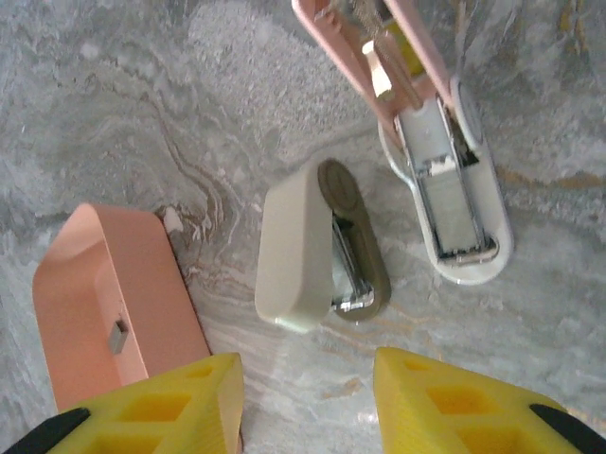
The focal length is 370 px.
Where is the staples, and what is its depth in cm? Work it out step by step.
Position in the image: (117, 334)
Opposite edges: (112, 353), (123, 320)
Size in pixels = sqrt((123 - 112)**2 + (353 - 320)**2) = 35 px
Real size ~ 2.8 cm
Depth = focal length * real size / size in pixels = 370 * 2.8 / 35 = 29.6 cm
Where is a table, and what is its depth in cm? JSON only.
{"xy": [142, 113], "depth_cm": 25.7}
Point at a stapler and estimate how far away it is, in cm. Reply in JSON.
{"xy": [454, 189], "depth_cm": 11.7}
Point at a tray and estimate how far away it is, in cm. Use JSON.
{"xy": [95, 284], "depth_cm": 30.4}
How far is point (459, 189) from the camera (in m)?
0.116
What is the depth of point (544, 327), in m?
0.118
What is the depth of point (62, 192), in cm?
34.6
